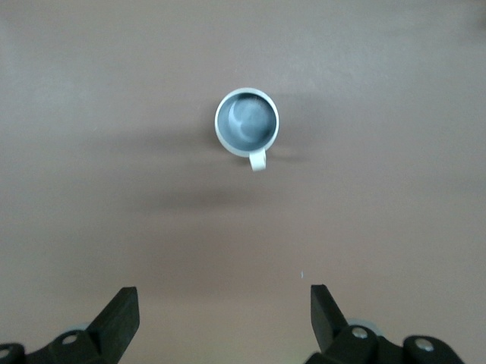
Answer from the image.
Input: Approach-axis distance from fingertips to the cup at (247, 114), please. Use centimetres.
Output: 31.9
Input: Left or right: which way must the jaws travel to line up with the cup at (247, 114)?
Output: right
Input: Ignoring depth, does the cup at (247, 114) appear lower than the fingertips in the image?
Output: no
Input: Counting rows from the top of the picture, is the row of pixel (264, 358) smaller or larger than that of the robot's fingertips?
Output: larger
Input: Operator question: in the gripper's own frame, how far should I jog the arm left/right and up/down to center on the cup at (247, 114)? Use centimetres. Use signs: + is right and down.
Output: [1.7, -13.3]
